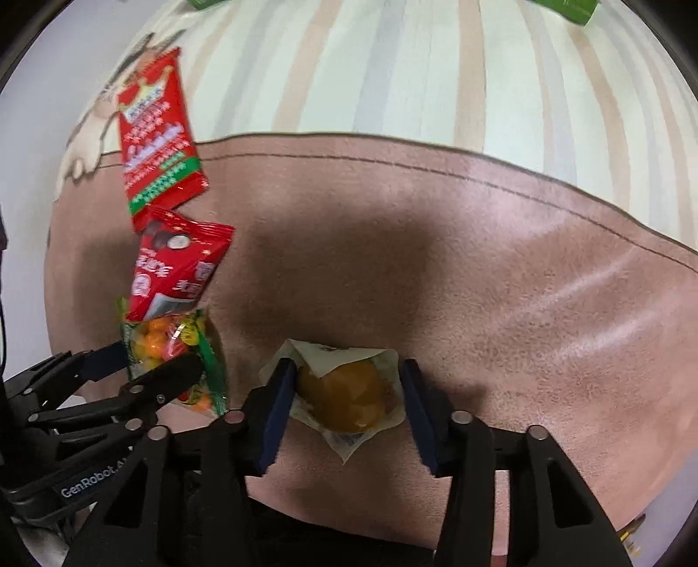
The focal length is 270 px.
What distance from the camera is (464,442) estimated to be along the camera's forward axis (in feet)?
0.202

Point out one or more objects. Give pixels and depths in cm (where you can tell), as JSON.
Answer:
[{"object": "candy bag", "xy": [175, 349], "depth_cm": 14.2}, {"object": "clear-wrapped orange bun", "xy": [345, 395]}]

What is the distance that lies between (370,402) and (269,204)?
111 mm

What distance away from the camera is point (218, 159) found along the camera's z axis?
0.139 m

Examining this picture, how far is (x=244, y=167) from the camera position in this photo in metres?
0.136

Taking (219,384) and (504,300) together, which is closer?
(504,300)

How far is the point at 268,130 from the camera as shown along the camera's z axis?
0.128 metres

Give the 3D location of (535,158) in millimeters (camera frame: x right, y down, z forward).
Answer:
(95, -70, 99)

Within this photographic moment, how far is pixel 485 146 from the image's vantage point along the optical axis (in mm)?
105

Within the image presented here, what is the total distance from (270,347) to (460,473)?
0.383 feet

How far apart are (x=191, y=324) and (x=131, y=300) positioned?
0.045 m

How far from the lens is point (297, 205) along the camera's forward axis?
0.131 m

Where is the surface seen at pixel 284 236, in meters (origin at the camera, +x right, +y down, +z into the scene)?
(-0.033, -0.031, 0.134)

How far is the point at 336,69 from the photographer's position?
0.373 feet

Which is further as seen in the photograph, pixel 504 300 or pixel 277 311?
pixel 277 311

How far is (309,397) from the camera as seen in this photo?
113mm
